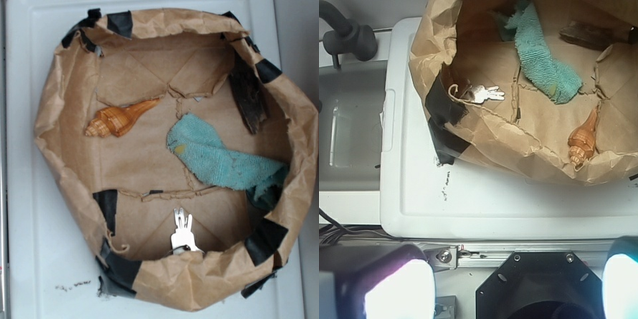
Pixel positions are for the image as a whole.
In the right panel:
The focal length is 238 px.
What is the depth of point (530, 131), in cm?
29.9
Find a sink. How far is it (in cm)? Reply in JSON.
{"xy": [334, 172], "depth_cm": 31.0}
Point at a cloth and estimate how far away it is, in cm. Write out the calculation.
Position in the image: (543, 57)
Edges: (513, 14), (568, 101)
Span in the image = sqrt((568 - 513)**2 + (101 - 14)**2) = 103 px
Real span ~ 12.1 cm
Distance from the camera = focal length * real span / span in the image = 238 * 12.1 / 103 = 28.0 cm
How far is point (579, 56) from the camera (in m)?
0.306
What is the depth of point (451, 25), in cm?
20.3
